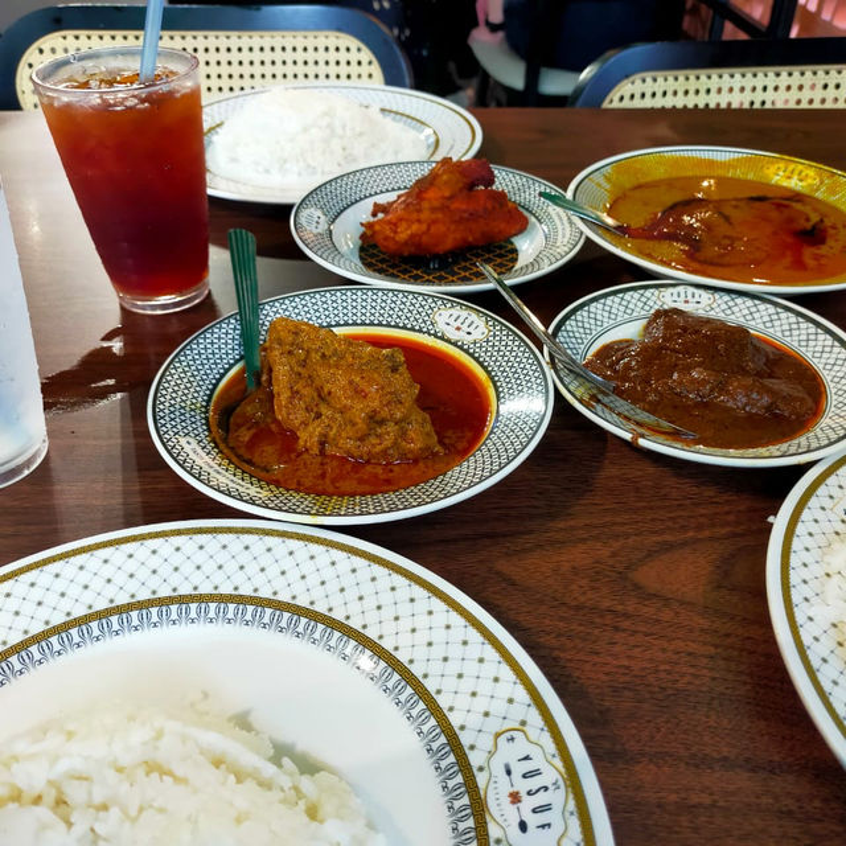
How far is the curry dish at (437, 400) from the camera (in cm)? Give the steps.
Opposite edges: (209, 410), (491, 421)
Actual size across the view ≈ 13.5 cm
Apparent size = √((491 - 209)² + (421 - 410)²) = 282 px
Focal length ≈ 890 px
Distance = focal length × actual size / apparent size = 890 × 13.5 / 282 = 42.6 cm
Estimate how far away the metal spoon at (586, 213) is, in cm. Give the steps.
Opposite edges: (539, 192), (627, 233)
Actual size across the view ≈ 6.6 cm
Apparent size = √((627 - 539)² + (233 - 192)²) = 97 px
Distance = focal length × actual size / apparent size = 890 × 6.6 / 97 = 60.6 cm
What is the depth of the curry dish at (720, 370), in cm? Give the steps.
Opposite edges: (614, 341), (789, 441)
Actual size across the view ≈ 10.2 cm
Apparent size = √((789 - 614)² + (441 - 341)²) = 202 px
Distance = focal length × actual size / apparent size = 890 × 10.2 / 202 = 44.9 cm
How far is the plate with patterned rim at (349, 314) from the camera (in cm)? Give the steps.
Opposite edges: (146, 421), (554, 390)
Actual size across the view ≈ 19.9 cm
Apparent size = √((554 - 146)² + (421 - 390)²) = 409 px
Distance = focal length × actual size / apparent size = 890 × 19.9 / 409 = 43.3 cm
